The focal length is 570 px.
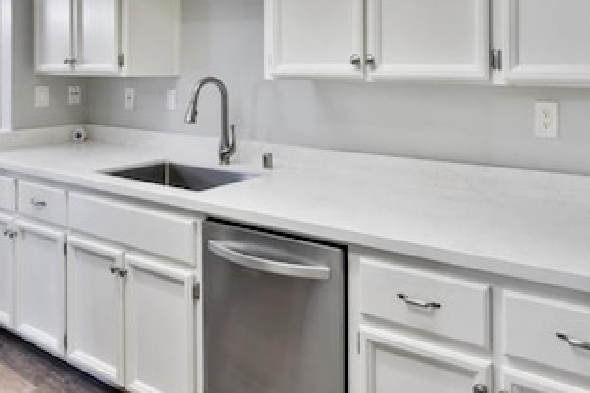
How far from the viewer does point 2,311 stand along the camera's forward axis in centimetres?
308

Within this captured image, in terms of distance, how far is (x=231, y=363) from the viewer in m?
1.99

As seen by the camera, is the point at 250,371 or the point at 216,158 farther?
the point at 216,158

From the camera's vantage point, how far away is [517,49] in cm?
160

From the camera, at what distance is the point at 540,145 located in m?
1.85

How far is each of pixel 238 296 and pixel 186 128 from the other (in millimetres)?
1398

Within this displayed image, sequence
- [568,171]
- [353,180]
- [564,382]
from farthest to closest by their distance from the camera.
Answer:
[353,180], [568,171], [564,382]

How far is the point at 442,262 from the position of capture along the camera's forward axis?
1437mm

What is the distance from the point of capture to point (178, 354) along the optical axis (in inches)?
86.6

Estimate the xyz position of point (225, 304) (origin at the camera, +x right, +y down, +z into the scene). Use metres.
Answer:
(-0.21, 0.35, 1.98)

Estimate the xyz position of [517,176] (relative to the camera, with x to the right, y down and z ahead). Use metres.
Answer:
(0.77, -0.07, 1.89)

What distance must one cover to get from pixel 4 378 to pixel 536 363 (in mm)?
2375

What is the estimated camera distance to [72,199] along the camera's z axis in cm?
254

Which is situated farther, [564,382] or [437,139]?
[437,139]

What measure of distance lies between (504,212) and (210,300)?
3.35 feet

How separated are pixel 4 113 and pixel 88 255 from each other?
4.53 feet

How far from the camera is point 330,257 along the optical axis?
1656mm

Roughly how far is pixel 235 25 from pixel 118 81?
1002 millimetres

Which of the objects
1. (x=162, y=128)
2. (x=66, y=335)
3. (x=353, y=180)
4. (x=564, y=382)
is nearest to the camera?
(x=564, y=382)

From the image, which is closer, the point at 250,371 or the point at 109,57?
the point at 250,371

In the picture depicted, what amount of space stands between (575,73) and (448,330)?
793 mm

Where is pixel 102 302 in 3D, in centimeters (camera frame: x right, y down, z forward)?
(-75, 41, 247)

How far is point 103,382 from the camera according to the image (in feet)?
8.85
